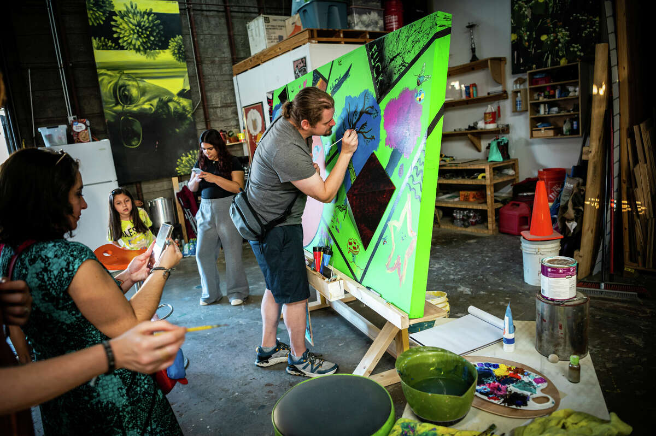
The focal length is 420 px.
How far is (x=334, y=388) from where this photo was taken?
1197 mm

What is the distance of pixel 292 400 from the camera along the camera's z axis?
1161 mm

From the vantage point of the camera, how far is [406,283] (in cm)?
180

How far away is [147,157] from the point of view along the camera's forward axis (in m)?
6.57

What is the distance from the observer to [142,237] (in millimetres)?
3330

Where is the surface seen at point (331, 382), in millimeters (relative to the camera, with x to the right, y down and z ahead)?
(9, 485, 1225)

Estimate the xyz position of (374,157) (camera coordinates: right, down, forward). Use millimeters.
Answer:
(226, -299, 2037)

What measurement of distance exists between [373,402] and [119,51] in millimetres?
6737

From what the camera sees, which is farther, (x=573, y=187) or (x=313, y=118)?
(x=573, y=187)

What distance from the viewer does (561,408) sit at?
3.78 feet

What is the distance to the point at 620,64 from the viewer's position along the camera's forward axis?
3455 mm

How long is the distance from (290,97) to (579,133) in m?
3.97

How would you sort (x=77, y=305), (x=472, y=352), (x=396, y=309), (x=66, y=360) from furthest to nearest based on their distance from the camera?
(x=396, y=309) > (x=472, y=352) > (x=77, y=305) > (x=66, y=360)

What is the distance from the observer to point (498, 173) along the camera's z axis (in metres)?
6.16

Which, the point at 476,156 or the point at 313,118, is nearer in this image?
the point at 313,118

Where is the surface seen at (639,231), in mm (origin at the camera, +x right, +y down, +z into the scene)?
(2723, 122, 3637)

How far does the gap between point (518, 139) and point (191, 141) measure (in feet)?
16.7

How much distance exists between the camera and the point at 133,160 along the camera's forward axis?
21.3 ft

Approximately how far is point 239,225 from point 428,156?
1171mm

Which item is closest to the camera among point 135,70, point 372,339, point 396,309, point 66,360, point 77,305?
point 66,360

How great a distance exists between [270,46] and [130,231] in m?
4.02

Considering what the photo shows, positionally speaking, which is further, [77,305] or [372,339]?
[372,339]

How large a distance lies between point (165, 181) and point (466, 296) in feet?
17.1
